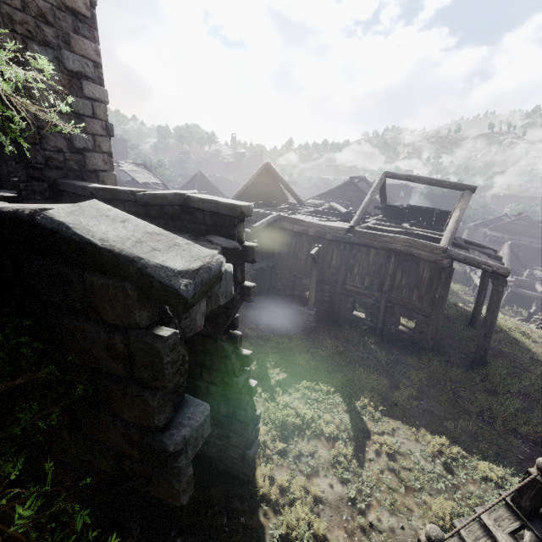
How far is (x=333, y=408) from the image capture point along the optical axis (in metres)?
9.98

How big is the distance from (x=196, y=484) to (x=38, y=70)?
10.1 metres

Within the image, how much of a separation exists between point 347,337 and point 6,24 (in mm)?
15481

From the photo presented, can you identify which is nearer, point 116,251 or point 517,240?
point 116,251

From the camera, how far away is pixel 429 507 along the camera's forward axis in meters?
7.06

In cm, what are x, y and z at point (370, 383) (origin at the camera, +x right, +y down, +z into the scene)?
(411, 463, 1119)

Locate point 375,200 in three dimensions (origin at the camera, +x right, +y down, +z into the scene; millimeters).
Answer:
(11319, -7653, 29328)

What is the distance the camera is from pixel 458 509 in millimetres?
6910

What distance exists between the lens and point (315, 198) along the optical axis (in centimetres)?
3231

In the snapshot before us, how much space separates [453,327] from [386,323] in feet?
16.9

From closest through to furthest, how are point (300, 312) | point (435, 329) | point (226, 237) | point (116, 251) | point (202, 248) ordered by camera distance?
1. point (116, 251)
2. point (202, 248)
3. point (226, 237)
4. point (435, 329)
5. point (300, 312)

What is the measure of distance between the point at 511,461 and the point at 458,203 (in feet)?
38.3

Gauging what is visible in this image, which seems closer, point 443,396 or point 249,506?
point 249,506

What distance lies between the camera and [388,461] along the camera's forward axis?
802cm

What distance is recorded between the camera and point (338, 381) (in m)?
11.1

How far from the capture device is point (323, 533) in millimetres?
6176

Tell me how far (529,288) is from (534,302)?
91.3 inches

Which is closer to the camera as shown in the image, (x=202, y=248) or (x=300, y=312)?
(x=202, y=248)

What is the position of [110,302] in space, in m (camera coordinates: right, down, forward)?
(-1.10, 0.22, 1.85)

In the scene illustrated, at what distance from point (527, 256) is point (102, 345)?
5662 cm

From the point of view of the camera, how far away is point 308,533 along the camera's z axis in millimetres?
6090

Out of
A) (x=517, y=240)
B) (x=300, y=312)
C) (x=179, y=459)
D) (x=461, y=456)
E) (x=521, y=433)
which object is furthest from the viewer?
(x=517, y=240)

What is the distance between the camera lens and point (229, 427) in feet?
21.6
